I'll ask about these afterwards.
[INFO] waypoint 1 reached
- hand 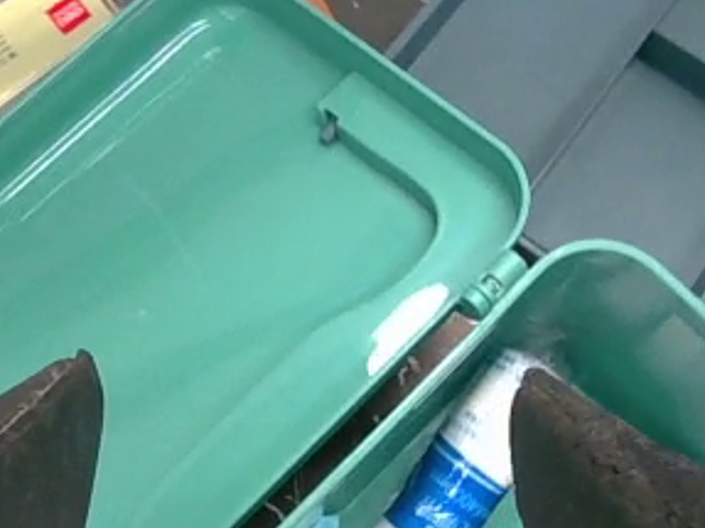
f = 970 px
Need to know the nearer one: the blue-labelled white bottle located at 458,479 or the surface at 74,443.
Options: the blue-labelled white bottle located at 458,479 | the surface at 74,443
the surface at 74,443
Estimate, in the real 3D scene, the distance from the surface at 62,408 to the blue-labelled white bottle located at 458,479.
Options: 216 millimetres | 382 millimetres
216 millimetres
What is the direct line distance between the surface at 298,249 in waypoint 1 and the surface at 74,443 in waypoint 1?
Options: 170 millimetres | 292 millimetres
170 millimetres
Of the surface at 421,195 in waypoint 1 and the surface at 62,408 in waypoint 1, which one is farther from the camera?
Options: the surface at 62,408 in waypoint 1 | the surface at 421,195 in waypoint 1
the surface at 421,195 in waypoint 1
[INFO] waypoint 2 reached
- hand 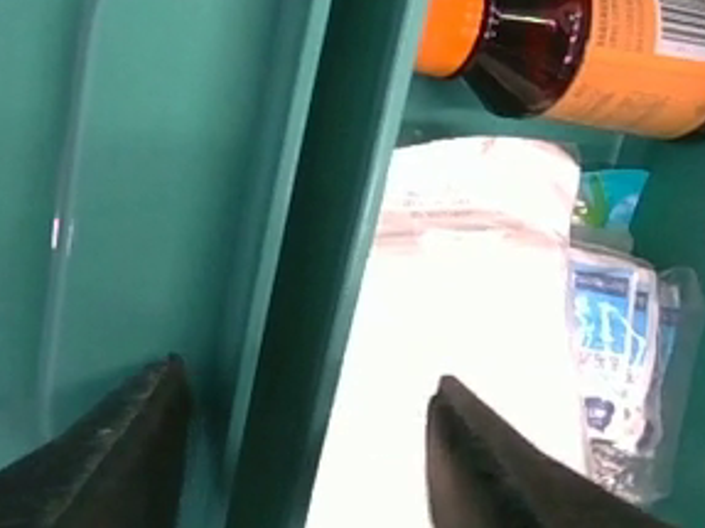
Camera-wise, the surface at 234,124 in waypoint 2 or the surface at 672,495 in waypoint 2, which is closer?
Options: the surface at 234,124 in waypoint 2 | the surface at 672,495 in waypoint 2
the surface at 234,124 in waypoint 2
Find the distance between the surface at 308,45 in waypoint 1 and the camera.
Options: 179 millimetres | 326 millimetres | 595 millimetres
326 millimetres
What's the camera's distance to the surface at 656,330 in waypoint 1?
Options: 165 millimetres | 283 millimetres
283 millimetres
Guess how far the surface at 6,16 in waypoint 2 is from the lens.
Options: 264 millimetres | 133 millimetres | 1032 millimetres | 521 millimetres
133 millimetres
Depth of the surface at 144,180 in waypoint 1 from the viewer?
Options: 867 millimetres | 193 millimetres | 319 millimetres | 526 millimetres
319 millimetres
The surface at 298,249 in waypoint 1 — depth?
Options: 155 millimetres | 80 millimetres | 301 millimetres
301 millimetres
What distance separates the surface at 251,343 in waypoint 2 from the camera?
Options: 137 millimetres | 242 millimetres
137 millimetres
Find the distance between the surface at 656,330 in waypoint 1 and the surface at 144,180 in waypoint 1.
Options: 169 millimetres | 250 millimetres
169 millimetres
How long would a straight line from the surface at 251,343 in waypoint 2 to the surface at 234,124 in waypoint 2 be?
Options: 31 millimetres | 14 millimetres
31 millimetres
